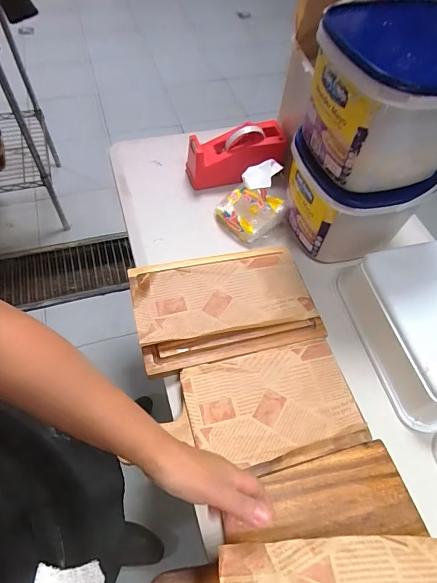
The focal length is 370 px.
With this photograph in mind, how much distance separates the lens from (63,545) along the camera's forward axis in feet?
1.22

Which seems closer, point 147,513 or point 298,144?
point 298,144

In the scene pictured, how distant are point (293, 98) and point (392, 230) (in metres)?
0.33

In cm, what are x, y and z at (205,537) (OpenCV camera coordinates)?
(-1.6, 31.7, 47.2)

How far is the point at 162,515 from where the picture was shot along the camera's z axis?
3.655 ft

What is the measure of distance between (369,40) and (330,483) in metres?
0.58

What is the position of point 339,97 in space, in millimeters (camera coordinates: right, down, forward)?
(165, -264, 499)

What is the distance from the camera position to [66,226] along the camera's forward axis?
175.2cm

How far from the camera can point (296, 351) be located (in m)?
0.59

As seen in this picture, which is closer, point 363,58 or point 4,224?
point 363,58

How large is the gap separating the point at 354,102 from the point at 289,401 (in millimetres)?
421

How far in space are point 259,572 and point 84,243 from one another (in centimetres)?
163.6

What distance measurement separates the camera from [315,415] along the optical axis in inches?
21.14

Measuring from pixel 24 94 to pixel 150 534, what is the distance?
6.332 ft

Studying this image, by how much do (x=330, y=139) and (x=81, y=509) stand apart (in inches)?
24.01

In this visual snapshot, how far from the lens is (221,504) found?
1.058ft

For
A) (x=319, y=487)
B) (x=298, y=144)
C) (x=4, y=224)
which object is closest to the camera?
(x=319, y=487)

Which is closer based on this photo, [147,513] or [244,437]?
[244,437]

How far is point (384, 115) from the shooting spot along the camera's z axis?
0.46m

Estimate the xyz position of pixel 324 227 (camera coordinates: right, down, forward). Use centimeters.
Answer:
(18.8, -11.3, 64.9)

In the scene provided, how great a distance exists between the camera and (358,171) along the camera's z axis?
0.55 metres

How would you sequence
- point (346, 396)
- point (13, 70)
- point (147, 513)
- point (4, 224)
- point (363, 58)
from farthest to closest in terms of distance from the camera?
1. point (4, 224)
2. point (13, 70)
3. point (147, 513)
4. point (346, 396)
5. point (363, 58)

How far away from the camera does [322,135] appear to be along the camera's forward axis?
1.858ft
